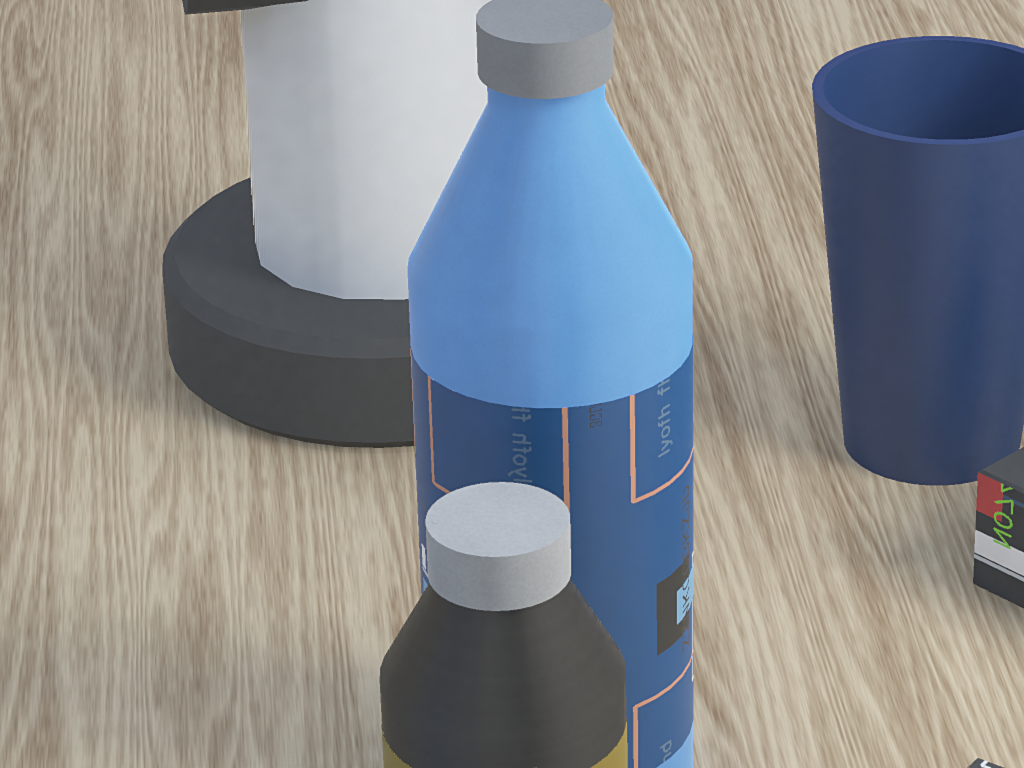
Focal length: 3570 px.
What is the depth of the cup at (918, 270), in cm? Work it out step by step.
Actual size ~ 12.4 cm
Edge pixels: (918, 36), (918, 484)
Apparent size = 484 - 36 = 448 px
Distance from the camera = focal length * actual size / apparent size = 3570 * 12.4 / 448 = 98.8 cm
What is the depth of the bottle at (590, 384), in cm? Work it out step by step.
Actual size ~ 6.4 cm
Edge pixels: (412, 384), (692, 384)
Apparent size = 692 - 412 = 280 px
Distance from the camera = focal length * actual size / apparent size = 3570 * 6.4 / 280 = 81.6 cm
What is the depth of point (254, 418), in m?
1.018
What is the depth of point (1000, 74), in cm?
98.3
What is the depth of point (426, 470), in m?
0.819
